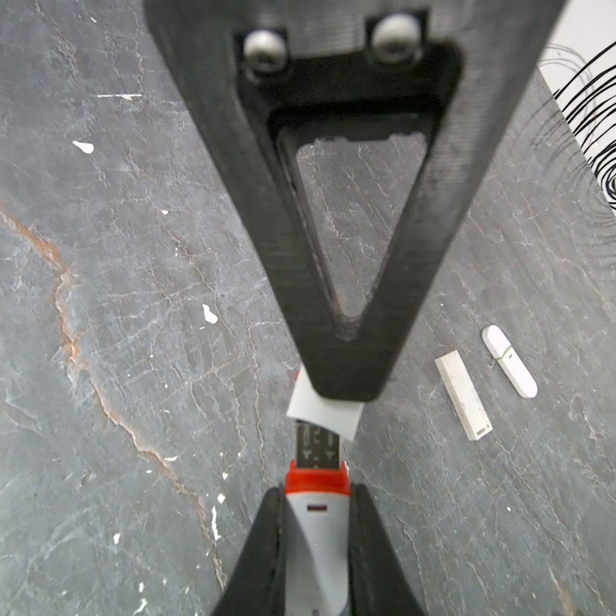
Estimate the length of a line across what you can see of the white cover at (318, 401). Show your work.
True size ≈ 1.8 cm
Edges: (292, 391), (359, 418)
Apparent size = sqrt((359 - 292)^2 + (418 - 391)^2) = 72 px
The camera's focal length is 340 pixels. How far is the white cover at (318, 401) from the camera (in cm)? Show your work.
Distance from the camera = focal length * true size / apparent size = 340 * 1.8 / 72 = 8.5 cm
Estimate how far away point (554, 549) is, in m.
0.237
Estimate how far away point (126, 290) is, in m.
0.184
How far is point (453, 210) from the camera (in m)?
0.061
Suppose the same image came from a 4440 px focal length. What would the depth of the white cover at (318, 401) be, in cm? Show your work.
Distance from the camera = focal length * true size / apparent size = 4440 * 1.8 / 72 = 111.0 cm
